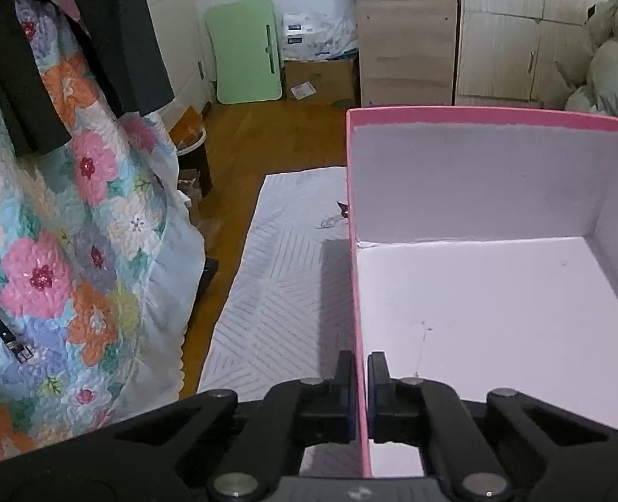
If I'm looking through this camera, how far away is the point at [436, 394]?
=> 0.091 metres
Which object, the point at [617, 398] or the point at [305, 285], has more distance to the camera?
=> the point at [305, 285]
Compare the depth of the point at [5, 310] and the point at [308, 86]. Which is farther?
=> the point at [308, 86]
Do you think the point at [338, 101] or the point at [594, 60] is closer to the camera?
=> the point at [594, 60]
